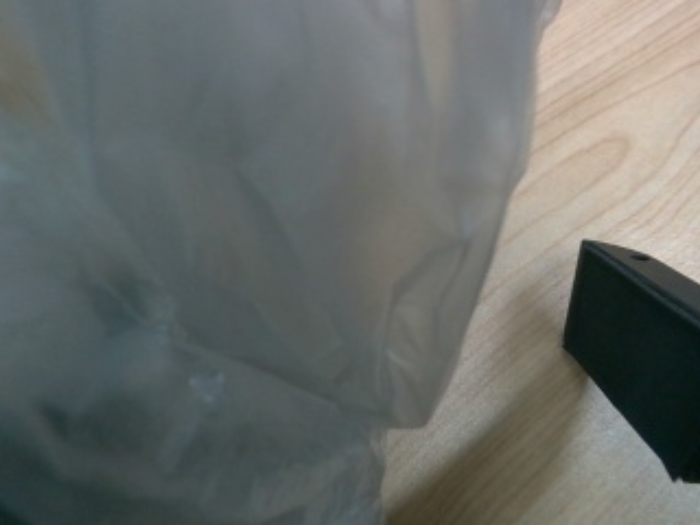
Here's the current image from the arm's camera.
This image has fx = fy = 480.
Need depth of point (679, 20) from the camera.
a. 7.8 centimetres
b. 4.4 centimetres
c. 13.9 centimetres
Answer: c.
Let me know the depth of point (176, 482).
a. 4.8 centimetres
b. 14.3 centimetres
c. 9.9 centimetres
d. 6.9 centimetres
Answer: d.
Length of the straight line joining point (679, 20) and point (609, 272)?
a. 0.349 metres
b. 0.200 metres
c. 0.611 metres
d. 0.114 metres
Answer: d.
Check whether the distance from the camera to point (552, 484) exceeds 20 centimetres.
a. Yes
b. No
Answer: b.
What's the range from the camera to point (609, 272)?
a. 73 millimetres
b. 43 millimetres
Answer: a.
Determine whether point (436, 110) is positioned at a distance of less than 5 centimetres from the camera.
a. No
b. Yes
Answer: a.
